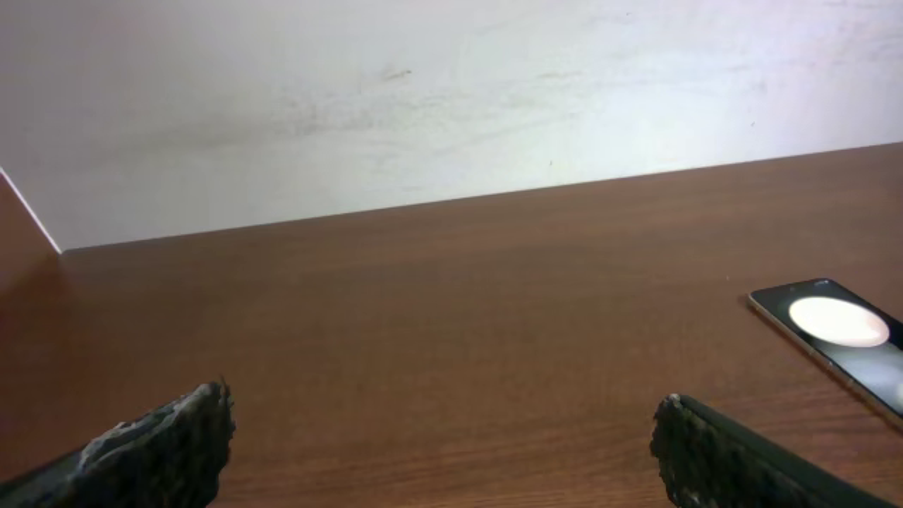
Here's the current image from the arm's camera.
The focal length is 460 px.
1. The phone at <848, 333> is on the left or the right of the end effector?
Right
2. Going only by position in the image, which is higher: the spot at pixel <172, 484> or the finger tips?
The finger tips
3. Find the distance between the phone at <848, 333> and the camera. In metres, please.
~0.320 meters
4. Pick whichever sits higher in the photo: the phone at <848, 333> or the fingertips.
The phone at <848, 333>
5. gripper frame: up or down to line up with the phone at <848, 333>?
Down
